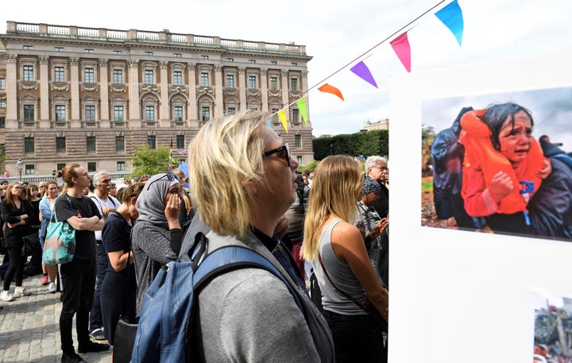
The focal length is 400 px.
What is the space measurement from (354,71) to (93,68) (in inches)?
1729

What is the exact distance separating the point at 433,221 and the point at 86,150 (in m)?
45.4

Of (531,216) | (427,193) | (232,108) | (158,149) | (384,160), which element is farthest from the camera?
(232,108)

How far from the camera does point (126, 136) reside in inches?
1676

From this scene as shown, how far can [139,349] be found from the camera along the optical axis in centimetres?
97

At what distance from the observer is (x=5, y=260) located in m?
7.21

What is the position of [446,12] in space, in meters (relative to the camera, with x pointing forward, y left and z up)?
(3.02, -1.21, 1.27)

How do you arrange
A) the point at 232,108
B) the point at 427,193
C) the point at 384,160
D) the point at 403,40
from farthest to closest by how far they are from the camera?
the point at 232,108, the point at 384,160, the point at 403,40, the point at 427,193

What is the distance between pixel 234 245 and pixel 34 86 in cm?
4665

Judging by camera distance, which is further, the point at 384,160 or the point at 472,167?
the point at 384,160

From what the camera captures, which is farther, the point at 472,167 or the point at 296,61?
the point at 296,61

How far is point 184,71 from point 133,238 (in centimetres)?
4494

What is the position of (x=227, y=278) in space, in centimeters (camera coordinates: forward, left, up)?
(91, 13, -22)

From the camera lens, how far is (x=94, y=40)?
134 ft

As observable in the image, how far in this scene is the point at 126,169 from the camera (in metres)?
42.5

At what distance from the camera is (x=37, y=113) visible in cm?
3978

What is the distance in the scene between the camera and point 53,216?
4523 mm

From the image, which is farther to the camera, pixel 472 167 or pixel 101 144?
pixel 101 144

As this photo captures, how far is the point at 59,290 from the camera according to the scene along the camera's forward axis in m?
6.52

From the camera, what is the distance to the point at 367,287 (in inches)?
79.5

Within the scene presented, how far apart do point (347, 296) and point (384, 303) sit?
7.9 inches

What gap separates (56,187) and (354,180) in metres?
6.41

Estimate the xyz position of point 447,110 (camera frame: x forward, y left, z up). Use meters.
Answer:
(0.99, -0.40, 0.17)
